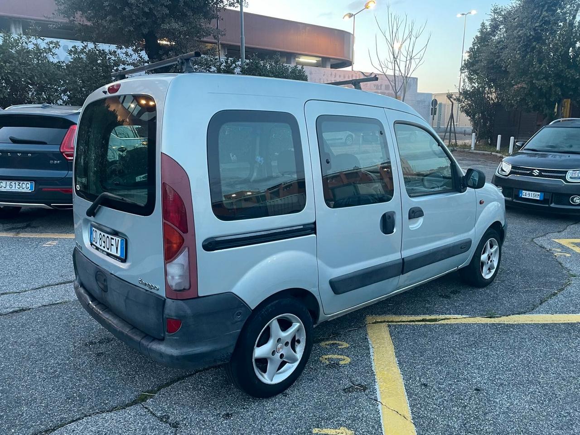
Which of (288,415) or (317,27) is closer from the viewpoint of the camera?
(288,415)

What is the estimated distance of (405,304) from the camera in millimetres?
3914

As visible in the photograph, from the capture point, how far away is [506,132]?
70.9 ft

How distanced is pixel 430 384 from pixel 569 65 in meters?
17.7

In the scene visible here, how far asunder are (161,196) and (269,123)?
75 cm

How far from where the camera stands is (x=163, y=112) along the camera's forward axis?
2096 millimetres

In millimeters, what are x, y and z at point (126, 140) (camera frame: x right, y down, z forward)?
(-941, -445, 2441)

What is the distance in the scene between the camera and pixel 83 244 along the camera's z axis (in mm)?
2883

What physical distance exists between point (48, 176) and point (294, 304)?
4.48 m

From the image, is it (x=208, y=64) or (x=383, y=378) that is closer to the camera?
(x=383, y=378)

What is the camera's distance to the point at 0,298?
3842mm

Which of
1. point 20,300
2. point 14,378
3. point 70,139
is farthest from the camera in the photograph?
point 70,139

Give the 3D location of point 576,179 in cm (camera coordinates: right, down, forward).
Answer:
(458, -60, 677)

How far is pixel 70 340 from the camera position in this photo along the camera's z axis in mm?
3152

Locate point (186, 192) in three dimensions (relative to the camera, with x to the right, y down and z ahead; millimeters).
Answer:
(-509, -124, 2094)

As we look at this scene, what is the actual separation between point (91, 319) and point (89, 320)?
0.01 metres

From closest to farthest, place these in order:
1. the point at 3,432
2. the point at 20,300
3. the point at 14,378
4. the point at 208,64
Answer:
the point at 3,432, the point at 14,378, the point at 20,300, the point at 208,64

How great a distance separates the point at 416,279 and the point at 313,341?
3.35ft

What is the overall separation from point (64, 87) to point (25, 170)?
7.60 metres

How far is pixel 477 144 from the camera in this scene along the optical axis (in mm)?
22859

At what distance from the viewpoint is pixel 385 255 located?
3.13m

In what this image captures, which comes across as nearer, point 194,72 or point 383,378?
point 194,72

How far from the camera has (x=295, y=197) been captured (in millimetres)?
2531
